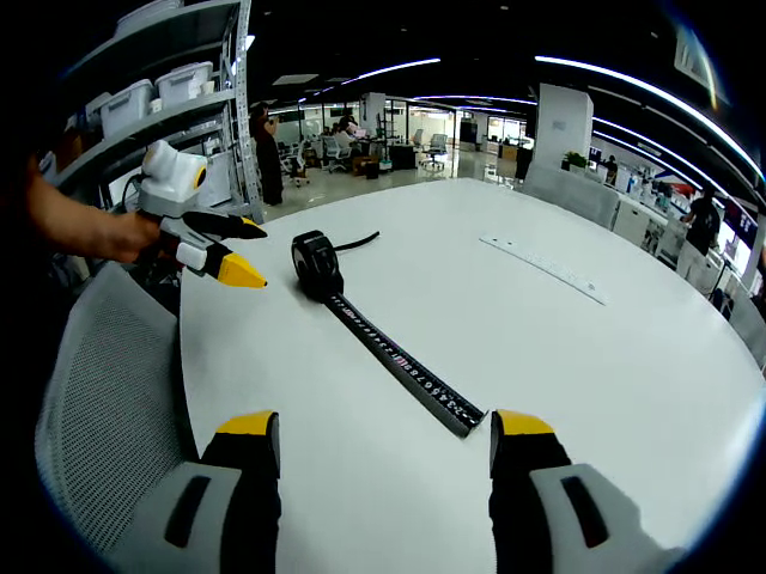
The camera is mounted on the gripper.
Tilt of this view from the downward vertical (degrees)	54 degrees
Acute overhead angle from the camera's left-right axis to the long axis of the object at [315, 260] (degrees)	49 degrees
